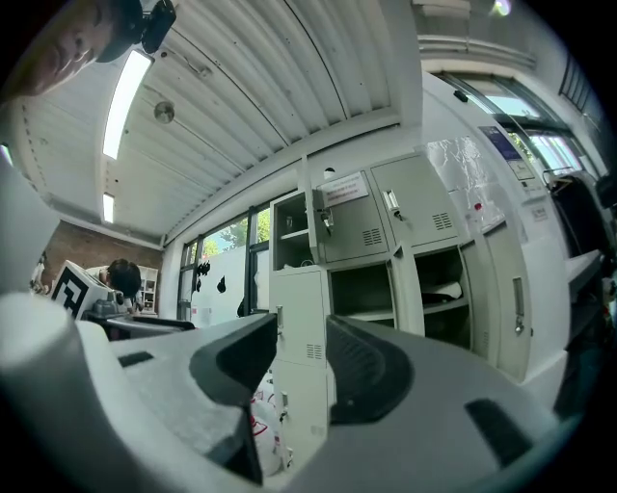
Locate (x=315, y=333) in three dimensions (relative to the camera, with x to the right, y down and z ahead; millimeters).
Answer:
(63, 363, 562)

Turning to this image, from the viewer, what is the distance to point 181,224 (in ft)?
8.828

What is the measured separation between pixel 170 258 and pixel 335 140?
4175 mm

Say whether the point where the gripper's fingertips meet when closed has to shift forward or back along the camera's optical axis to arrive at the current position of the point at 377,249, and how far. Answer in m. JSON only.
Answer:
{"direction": "forward", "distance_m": 0.427}

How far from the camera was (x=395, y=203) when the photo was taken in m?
0.536

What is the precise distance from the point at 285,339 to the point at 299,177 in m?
1.423

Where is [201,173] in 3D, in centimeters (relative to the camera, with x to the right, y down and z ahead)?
(-139.4, -103.5, 168.8)

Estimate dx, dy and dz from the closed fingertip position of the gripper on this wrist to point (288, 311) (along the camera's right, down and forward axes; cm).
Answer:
(-4.9, 24.6, 54.2)

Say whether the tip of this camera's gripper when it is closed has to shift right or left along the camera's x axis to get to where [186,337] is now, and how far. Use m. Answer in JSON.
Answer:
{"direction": "left", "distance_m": 0.047}

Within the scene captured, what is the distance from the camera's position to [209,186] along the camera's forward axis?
195.3 centimetres

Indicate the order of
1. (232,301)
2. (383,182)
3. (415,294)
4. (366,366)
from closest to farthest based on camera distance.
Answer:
(366,366)
(415,294)
(383,182)
(232,301)

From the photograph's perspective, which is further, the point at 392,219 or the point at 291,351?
the point at 291,351

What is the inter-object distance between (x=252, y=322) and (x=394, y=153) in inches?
60.53

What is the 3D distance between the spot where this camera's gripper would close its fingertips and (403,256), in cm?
31.7

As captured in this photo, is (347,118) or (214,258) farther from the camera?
(214,258)

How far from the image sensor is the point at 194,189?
194.1 centimetres

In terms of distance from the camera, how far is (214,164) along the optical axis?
62.90 inches

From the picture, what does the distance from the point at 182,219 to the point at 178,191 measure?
1.000m

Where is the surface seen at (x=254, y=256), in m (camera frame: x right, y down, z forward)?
(-0.593, 0.118, 1.846)

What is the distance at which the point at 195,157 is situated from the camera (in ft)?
4.673

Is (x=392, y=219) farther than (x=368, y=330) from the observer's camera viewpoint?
Yes

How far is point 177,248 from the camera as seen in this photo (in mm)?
3002

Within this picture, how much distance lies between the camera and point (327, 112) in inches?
45.17

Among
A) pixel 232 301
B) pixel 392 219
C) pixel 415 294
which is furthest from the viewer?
pixel 232 301

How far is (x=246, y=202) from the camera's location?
6.572ft

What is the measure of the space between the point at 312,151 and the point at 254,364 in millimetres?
1765

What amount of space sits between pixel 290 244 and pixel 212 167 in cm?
169.5
